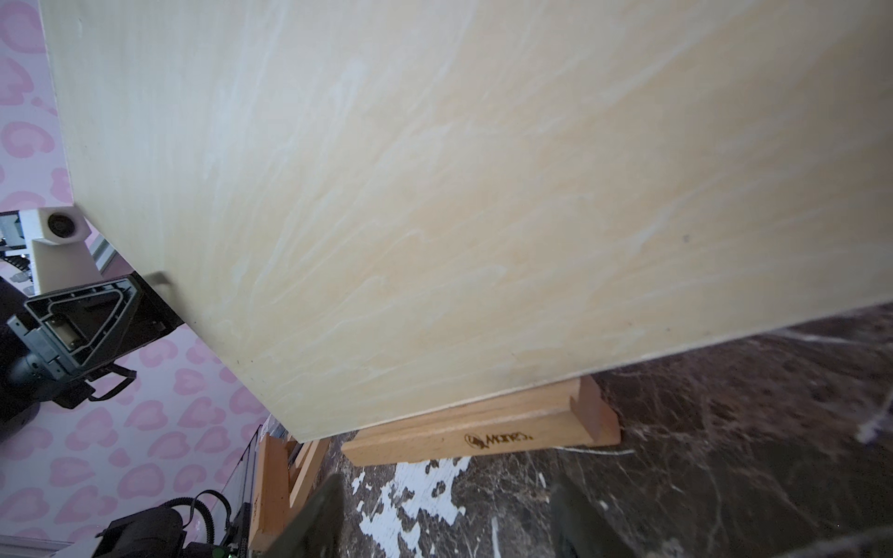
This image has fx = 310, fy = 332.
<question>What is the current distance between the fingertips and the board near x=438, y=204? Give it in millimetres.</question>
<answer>80 mm</answer>
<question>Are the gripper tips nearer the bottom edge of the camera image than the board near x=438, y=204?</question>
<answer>yes</answer>
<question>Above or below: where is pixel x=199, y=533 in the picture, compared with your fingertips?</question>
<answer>below</answer>
